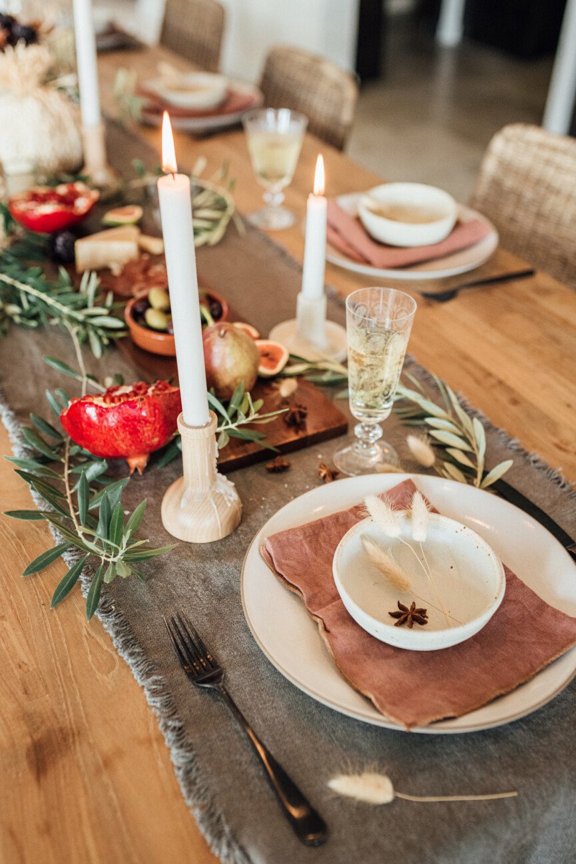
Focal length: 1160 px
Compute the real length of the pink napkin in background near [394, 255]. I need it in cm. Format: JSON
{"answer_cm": 19.4}
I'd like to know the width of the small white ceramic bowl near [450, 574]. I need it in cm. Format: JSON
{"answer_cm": 13.8}
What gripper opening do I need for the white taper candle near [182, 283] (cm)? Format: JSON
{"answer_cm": 2.2}
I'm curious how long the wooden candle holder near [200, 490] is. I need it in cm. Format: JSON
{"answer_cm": 11.5}
